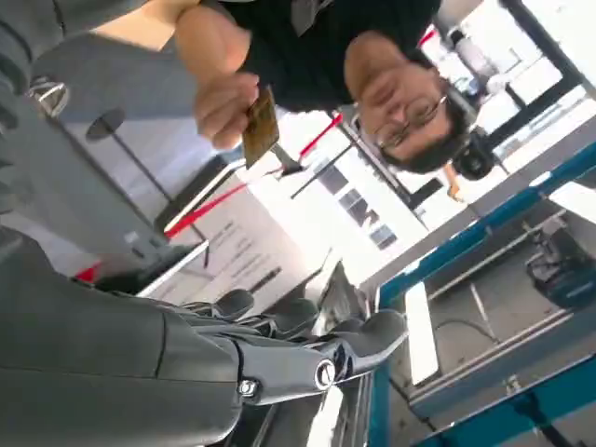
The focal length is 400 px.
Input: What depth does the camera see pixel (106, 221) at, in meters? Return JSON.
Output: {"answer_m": 1.31}
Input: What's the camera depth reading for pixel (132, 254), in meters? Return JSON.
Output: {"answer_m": 1.33}
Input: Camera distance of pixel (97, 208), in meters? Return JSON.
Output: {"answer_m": 1.31}
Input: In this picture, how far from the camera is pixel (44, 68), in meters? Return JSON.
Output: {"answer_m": 1.66}
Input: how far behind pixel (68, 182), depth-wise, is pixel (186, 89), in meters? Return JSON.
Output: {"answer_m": 1.63}
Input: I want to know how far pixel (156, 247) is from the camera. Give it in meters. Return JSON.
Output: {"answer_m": 1.36}
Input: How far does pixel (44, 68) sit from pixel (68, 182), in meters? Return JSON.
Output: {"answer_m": 0.71}
